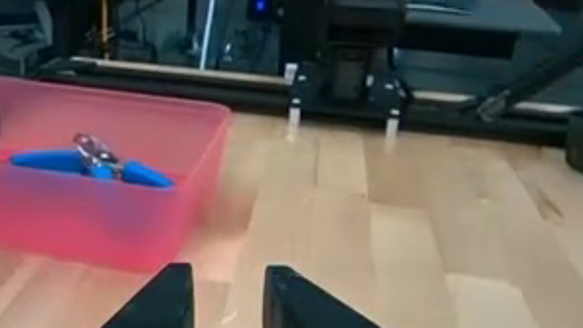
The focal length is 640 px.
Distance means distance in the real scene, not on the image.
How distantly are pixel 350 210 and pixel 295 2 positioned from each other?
68.1 centimetres

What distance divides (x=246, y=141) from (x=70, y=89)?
0.193 m

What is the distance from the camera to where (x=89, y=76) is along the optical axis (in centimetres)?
80.6

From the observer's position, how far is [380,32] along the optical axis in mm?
717

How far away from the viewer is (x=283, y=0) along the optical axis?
1.150m

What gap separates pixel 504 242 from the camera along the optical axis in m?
0.527

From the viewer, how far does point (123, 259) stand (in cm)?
41.0

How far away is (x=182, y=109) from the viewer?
0.552m

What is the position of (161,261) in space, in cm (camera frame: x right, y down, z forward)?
(-8.6, 6.5, 41.4)

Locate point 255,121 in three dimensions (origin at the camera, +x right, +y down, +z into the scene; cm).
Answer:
(-4.3, -4.8, 73.4)

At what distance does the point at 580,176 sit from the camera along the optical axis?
0.682 m

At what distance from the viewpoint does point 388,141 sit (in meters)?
0.722

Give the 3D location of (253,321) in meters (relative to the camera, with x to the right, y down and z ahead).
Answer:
(-0.023, 0.094, 0.386)

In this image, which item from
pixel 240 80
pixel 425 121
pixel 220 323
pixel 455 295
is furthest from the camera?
pixel 240 80

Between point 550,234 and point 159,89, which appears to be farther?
point 159,89

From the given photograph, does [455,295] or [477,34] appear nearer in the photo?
[455,295]

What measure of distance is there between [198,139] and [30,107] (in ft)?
0.537

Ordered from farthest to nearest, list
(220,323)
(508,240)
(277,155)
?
1. (277,155)
2. (508,240)
3. (220,323)

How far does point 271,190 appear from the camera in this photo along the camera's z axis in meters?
0.565

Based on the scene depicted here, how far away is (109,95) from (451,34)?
73.0 cm

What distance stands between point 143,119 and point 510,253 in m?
0.313

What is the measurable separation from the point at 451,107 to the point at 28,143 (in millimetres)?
474

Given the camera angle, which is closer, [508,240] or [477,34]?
[508,240]
